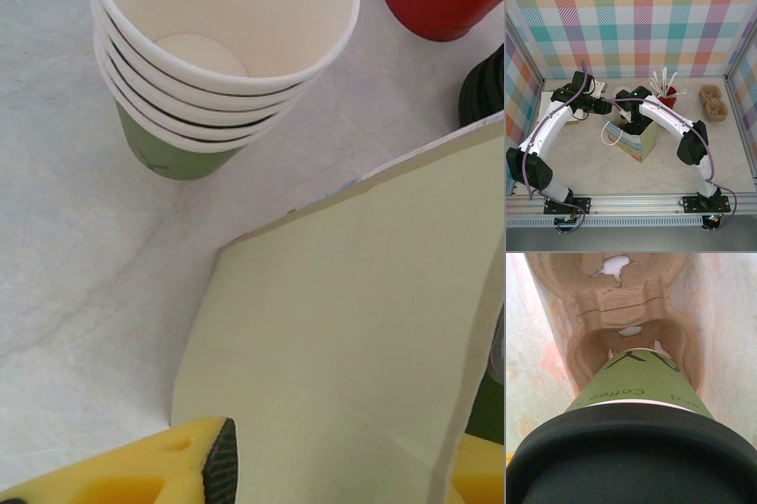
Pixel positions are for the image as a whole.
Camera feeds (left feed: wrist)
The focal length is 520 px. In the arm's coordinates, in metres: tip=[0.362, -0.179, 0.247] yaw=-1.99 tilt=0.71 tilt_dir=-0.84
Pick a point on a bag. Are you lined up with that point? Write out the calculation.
Bag: at (376, 326)
Going straight down, the gripper lands at: (307, 443)
Error right in the picture ≈ 0.010 m
Error up in the picture ≈ 0.021 m
Picture right, in the arm's axes = (cos(yaw), sin(yaw)) = (cos(-1.99), sin(-1.99)) = (-0.407, -0.913)
Picture up, in the arm's axes = (-sin(yaw), cos(yaw)) = (0.913, -0.407)
Move = error right × picture right + error up × picture up = 0.010 × (-0.407, -0.913) + 0.021 × (0.913, -0.407) = (0.015, -0.018) m
Target = tip + move = (0.362, -0.179) + (0.015, -0.018) = (0.377, -0.197) m
Distance to move = √(0.015² + (-0.018)²) = 0.023 m
Lined up (within 0.02 m)? 0.023 ≥ 0.02, so no
